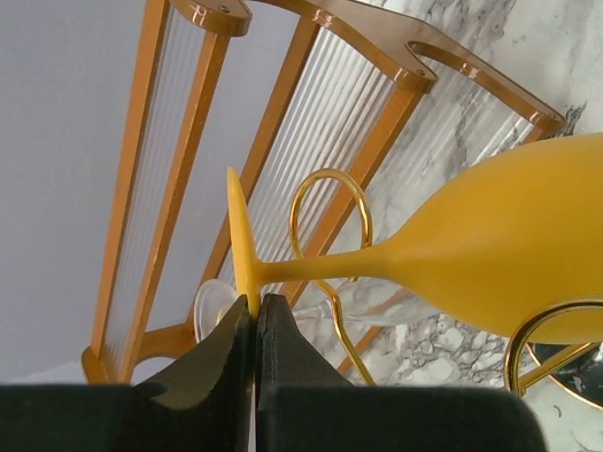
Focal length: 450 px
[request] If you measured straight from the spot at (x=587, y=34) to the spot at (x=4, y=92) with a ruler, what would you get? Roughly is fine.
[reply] 54 centimeters
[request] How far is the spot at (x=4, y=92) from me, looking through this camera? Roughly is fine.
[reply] 45 centimeters
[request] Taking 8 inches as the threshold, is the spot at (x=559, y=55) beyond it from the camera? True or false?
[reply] true
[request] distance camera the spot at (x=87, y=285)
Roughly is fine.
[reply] 65 centimeters
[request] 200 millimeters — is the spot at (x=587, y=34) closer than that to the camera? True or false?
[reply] false
